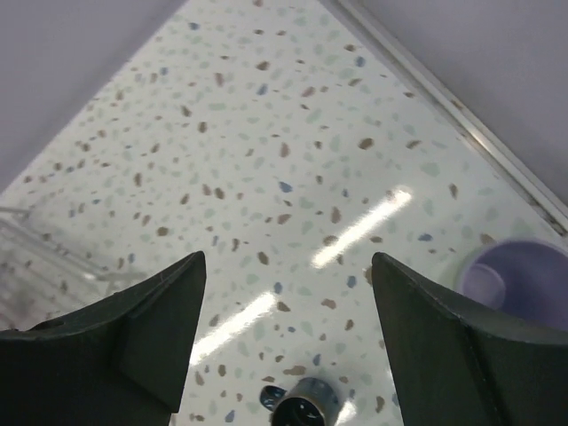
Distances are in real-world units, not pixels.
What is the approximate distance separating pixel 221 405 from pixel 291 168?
1.122ft

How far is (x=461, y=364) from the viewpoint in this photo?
7.1cm

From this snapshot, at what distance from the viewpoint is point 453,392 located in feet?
0.25

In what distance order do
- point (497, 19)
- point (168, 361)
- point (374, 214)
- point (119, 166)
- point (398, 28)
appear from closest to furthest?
point (168, 361) < point (497, 19) < point (374, 214) < point (398, 28) < point (119, 166)

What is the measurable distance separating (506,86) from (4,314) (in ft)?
2.80

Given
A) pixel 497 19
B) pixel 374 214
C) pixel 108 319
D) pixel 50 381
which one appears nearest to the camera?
pixel 50 381

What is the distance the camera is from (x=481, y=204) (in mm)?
408

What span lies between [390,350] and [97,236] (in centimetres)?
58.8

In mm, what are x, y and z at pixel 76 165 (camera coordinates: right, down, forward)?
(-385, -95, 621)

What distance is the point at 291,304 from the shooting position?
465 mm

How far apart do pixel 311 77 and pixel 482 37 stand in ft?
0.74

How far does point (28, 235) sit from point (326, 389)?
59.6 centimetres

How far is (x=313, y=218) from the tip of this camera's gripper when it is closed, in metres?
0.32

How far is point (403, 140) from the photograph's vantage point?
0.45 metres

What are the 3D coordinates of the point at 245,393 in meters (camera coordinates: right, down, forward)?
(-0.062, 0.237, 0.469)

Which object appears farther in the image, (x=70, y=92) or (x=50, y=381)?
(x=70, y=92)

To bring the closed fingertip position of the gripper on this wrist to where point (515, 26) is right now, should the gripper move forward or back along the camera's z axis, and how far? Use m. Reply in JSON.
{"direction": "forward", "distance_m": 0.147}

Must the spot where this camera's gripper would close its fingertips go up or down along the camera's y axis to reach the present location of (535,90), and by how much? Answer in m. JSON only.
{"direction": "up", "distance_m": 0.139}

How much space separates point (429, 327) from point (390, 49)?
47.6 cm

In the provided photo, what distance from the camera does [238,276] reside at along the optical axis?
1.623ft

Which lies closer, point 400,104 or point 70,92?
point 400,104

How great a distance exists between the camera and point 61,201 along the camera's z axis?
0.62 meters

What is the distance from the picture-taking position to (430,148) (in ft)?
1.43

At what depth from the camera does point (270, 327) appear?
0.47m

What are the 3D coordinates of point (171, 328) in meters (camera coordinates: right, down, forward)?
(-0.037, 0.034, 0.108)

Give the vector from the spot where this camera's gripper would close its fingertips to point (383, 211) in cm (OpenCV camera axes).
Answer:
(11.9, -2.6, 29.3)

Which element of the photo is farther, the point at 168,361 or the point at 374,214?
the point at 374,214
